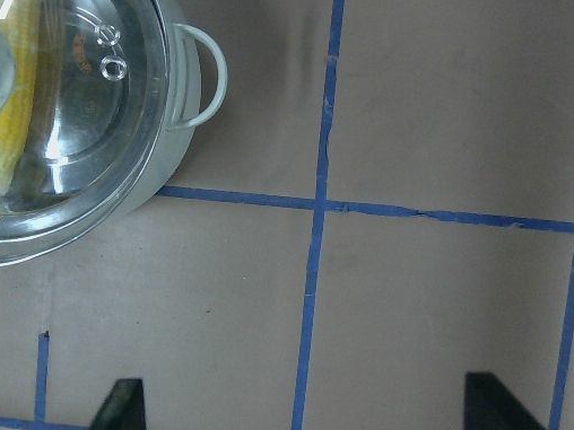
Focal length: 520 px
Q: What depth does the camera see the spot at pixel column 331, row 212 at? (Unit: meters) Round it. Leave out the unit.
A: 0.48
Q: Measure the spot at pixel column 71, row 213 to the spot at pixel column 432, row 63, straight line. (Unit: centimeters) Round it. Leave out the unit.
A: 33
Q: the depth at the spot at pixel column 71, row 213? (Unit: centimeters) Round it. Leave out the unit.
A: 36
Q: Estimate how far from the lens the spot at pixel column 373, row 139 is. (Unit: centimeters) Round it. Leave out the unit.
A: 47
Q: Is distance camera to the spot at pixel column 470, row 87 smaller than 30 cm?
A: No.
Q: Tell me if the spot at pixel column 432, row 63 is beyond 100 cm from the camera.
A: No.
